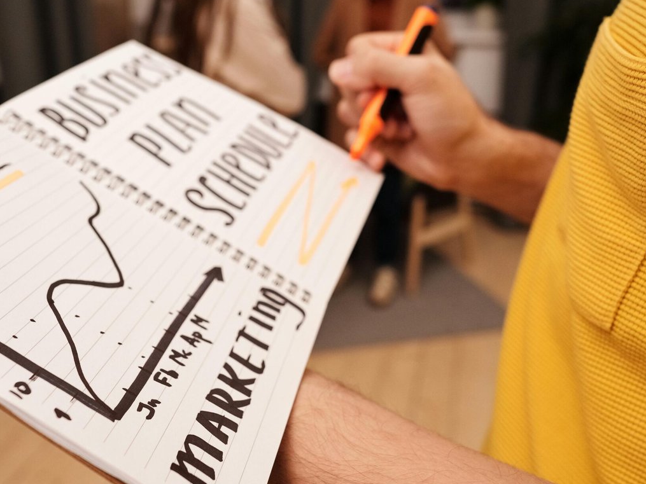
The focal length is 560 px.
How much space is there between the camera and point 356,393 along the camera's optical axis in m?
0.32

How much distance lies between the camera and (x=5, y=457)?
122cm

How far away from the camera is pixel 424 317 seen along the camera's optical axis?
195cm

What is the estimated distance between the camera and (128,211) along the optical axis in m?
0.33

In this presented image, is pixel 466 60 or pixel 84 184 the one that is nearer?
pixel 84 184

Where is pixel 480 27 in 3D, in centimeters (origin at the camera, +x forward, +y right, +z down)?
(282, 78, -107)

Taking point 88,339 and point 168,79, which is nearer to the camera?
point 88,339

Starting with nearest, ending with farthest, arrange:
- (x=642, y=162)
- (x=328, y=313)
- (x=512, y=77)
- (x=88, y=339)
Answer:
1. (x=88, y=339)
2. (x=642, y=162)
3. (x=328, y=313)
4. (x=512, y=77)

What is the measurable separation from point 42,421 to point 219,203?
0.20 m

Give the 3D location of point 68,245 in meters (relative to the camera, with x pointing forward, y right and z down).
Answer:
(0.28, -0.14, 0.00)

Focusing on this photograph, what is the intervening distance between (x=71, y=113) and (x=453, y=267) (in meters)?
2.09

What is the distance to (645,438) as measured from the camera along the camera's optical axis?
32cm

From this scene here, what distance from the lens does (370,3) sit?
7.42 feet

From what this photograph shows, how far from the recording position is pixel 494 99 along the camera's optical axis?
113 inches

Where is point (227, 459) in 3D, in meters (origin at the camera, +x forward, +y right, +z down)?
(0.25, -0.04, 0.10)

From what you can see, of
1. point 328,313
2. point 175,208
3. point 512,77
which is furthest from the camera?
point 512,77

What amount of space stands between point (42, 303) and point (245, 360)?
109 mm

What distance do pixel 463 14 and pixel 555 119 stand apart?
0.93m

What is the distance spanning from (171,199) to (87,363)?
147 millimetres

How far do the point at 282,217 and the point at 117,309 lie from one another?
6.2 inches

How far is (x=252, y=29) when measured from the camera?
1.58 m

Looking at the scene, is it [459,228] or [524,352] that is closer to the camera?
[524,352]

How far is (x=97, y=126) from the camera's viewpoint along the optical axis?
0.38 metres
